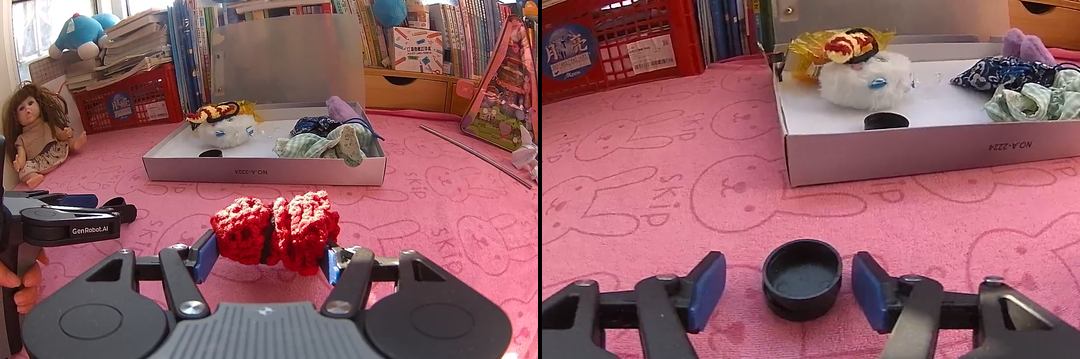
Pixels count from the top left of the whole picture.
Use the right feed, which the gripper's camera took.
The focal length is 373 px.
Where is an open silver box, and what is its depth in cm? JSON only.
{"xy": [953, 153], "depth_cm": 21.4}
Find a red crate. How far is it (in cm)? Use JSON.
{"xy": [591, 54], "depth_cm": 41.8}
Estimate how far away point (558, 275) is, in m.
0.175
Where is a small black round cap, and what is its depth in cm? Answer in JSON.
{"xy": [801, 278], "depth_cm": 15.3}
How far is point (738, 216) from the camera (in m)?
0.208
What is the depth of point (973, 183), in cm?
21.1
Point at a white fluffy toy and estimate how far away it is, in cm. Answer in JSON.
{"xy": [864, 80], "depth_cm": 28.5}
